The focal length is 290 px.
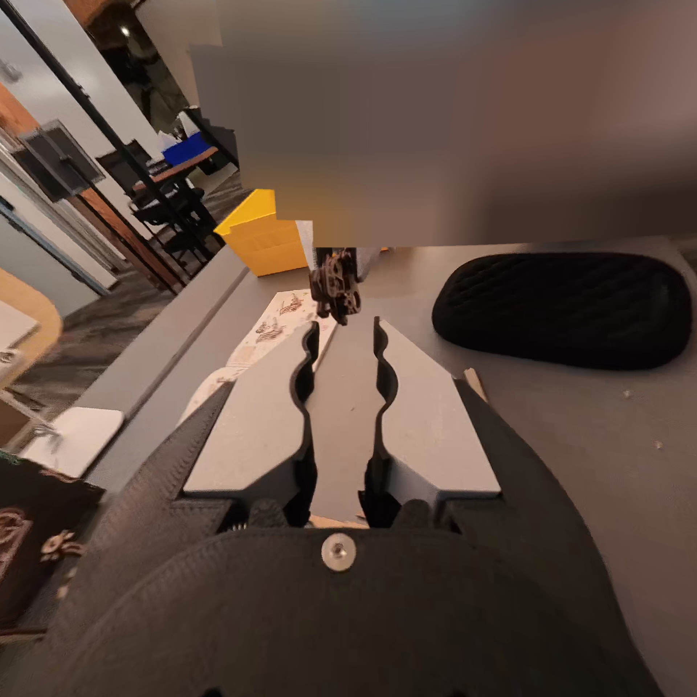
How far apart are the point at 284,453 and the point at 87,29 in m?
8.06

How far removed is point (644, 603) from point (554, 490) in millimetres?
154

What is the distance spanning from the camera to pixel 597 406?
203 mm

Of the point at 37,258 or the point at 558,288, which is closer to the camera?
the point at 558,288

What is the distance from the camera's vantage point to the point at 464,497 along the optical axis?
0.206 ft

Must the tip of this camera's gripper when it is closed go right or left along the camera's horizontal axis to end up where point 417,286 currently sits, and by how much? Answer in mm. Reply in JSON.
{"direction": "right", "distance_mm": 86}

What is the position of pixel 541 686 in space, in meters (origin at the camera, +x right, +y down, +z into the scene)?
(0.025, 0.043, 0.037)

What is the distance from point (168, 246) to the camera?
229.9cm

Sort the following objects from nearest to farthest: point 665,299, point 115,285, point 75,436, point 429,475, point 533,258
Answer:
1. point 429,475
2. point 665,299
3. point 533,258
4. point 75,436
5. point 115,285

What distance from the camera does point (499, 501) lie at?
0.06 m

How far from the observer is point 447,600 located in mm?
45

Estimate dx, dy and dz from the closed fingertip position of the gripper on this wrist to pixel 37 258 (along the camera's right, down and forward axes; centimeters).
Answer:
(-330.9, -94.5, 295.6)

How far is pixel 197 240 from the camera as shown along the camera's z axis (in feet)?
6.13

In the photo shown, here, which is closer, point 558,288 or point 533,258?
point 558,288

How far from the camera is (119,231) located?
2.16 metres

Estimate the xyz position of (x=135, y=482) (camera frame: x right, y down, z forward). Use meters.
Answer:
(-0.048, 0.030, 0.065)

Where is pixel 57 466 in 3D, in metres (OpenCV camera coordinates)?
(-0.365, 0.148, 0.367)

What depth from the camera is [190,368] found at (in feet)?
1.37

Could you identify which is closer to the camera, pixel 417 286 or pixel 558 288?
pixel 558 288

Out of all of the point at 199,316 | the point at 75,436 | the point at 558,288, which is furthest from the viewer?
the point at 199,316

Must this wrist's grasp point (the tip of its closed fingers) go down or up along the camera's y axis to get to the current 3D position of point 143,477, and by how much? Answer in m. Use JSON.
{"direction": "down", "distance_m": 0.044}

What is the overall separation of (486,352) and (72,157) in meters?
2.48

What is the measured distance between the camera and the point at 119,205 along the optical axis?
12.152 feet

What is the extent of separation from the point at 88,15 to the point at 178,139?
527.1 centimetres

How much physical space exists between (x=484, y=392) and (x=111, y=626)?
0.802 feet

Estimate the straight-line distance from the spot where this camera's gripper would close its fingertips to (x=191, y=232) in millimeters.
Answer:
2069

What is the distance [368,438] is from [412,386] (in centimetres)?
16.9
